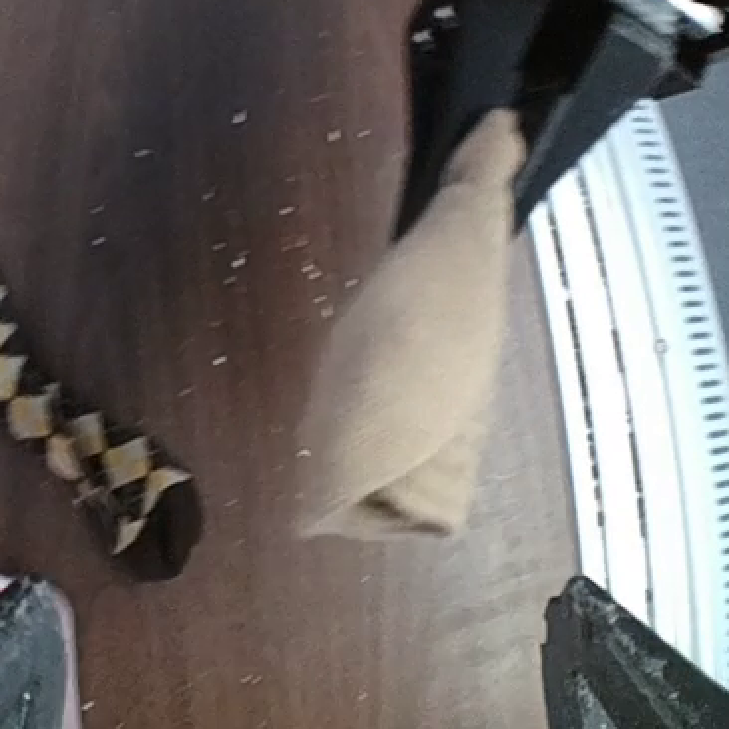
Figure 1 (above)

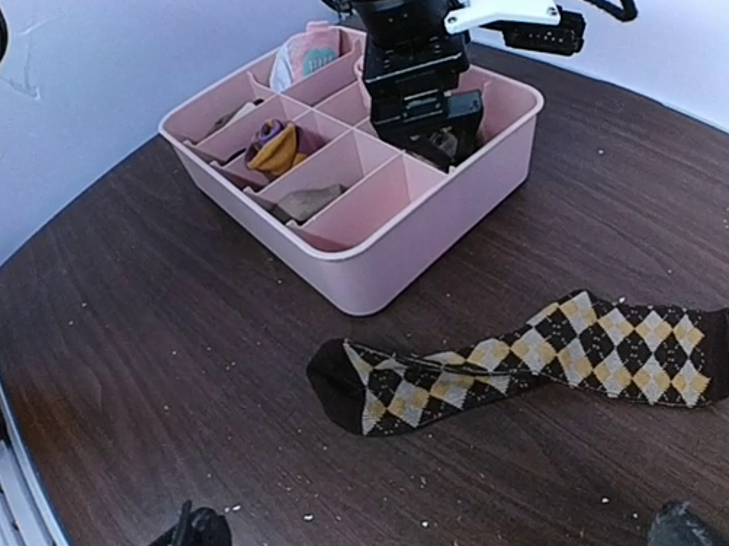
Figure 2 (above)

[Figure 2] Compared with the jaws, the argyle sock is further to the right in the image.
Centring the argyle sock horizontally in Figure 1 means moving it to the right.
